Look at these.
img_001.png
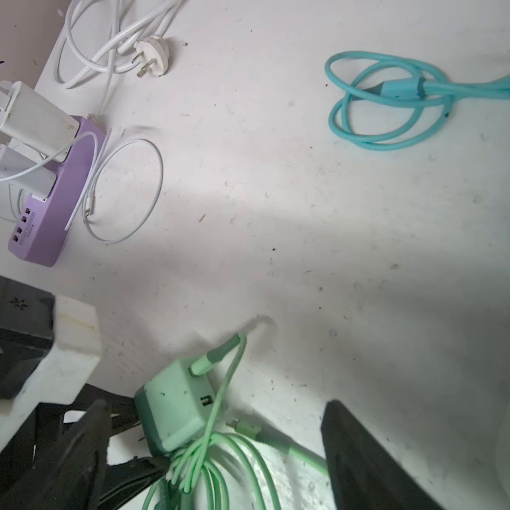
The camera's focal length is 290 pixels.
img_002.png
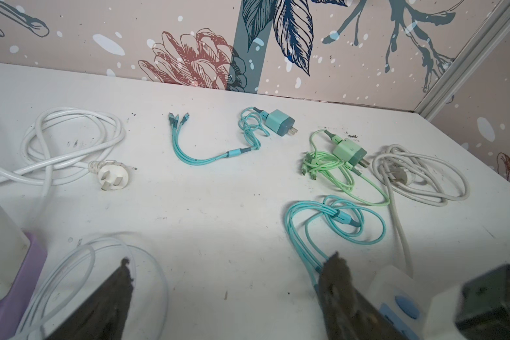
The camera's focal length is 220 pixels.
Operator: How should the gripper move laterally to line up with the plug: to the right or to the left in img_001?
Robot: Left.
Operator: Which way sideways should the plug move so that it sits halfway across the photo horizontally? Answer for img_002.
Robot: Right.
